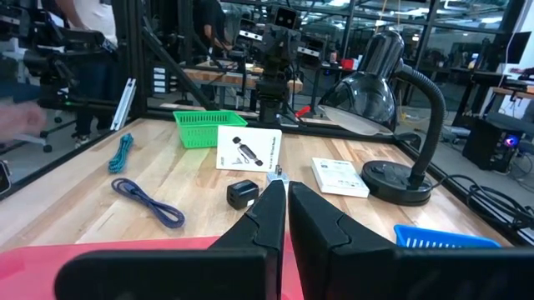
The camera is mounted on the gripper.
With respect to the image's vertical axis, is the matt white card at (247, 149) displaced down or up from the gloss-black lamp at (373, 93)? down
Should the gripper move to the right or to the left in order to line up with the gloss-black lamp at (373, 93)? right
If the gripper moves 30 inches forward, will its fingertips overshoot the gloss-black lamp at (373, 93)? yes
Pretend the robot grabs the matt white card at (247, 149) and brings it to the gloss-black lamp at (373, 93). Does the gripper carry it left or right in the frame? right
